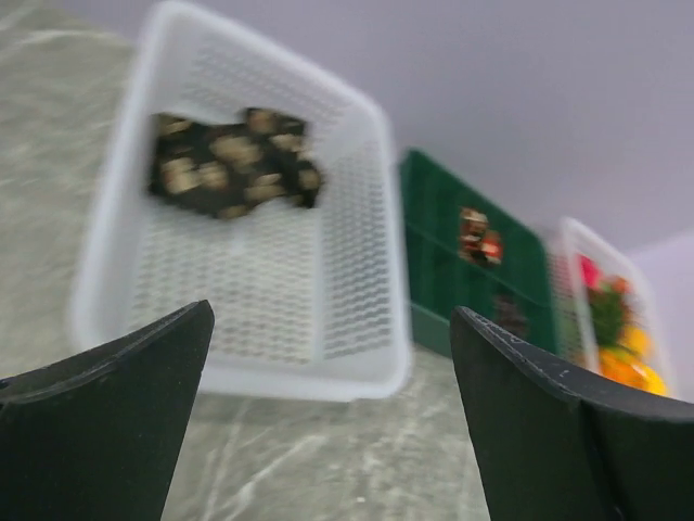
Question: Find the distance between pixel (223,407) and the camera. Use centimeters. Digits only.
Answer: 37.6

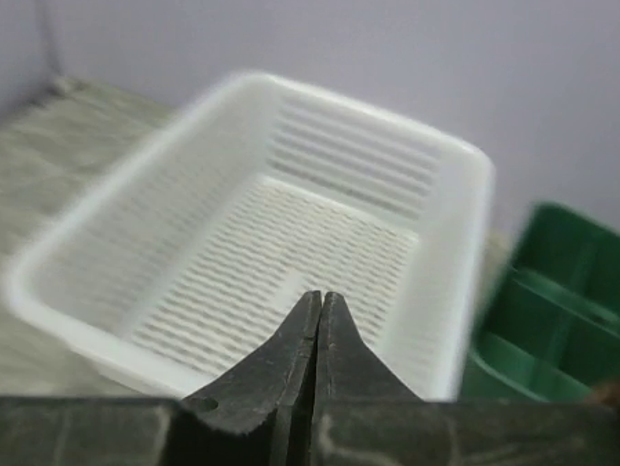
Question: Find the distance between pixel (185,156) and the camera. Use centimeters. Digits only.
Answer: 46.0

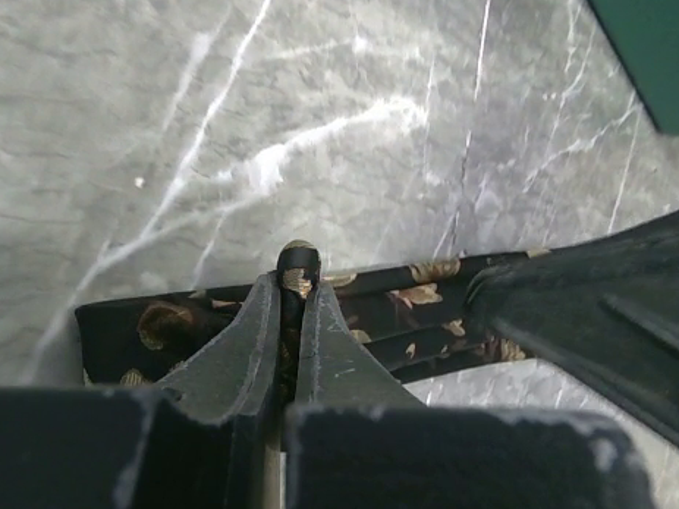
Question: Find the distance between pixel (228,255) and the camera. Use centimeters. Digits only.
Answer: 18.5

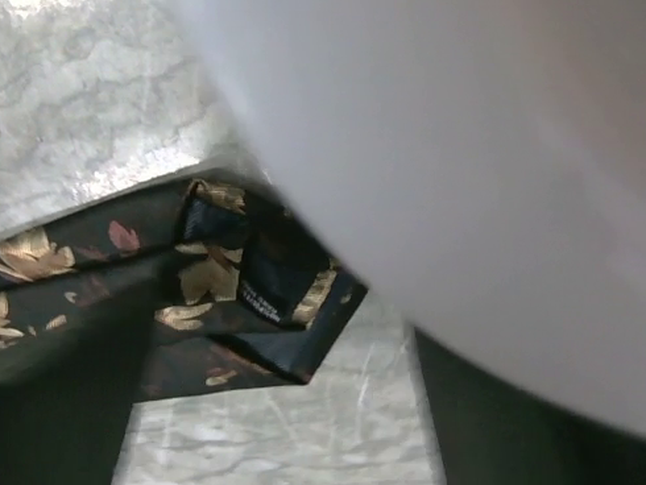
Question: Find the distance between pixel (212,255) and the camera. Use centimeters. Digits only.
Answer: 14.5

